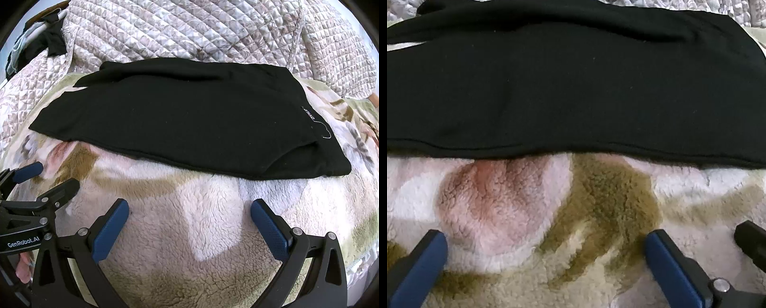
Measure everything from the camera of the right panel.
[request] Looking at this photo, is the spot at pixel (601, 99) or the spot at pixel (444, 192) farther from where the picture was taken?
[reply] The spot at pixel (601, 99) is deeper.
[request] Which object, the spot at pixel (669, 133) or the spot at pixel (608, 190), has more distance to the camera?
[reply] The spot at pixel (669, 133), it's more distant.
[request] camera to the spot at pixel (656, 20) distance pls
[reply] Estimated at 0.297m.
[request] Quick one: depth of the spot at pixel (406, 184)?
[reply] 0.122m or so.
